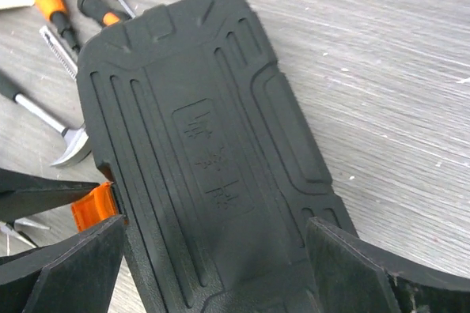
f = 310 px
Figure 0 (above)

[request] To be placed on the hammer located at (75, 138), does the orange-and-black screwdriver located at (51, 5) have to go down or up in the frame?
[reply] down
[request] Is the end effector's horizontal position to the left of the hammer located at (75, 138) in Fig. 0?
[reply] no
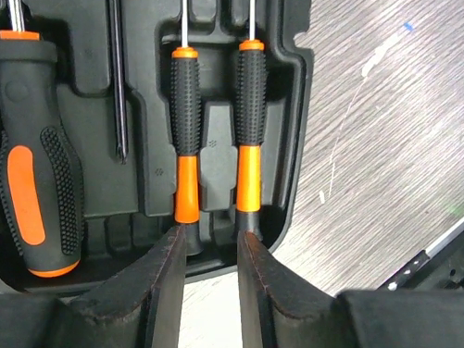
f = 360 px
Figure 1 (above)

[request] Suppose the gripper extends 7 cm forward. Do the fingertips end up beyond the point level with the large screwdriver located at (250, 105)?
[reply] yes
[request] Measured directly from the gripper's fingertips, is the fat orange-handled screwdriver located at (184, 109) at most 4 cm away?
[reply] no
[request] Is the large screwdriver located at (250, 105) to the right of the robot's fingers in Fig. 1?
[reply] yes
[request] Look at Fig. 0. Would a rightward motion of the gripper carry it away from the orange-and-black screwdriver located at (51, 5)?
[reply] yes
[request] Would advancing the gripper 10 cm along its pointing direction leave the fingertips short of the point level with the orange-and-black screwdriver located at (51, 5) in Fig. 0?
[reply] yes
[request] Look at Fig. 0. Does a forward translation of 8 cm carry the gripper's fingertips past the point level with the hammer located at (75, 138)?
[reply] no
